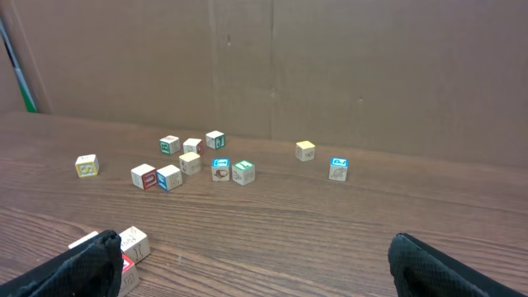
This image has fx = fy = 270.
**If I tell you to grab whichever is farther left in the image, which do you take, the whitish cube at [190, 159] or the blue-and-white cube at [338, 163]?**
the whitish cube

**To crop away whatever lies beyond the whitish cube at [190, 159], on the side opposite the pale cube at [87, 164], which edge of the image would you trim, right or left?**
right

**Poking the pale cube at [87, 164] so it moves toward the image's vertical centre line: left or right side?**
left

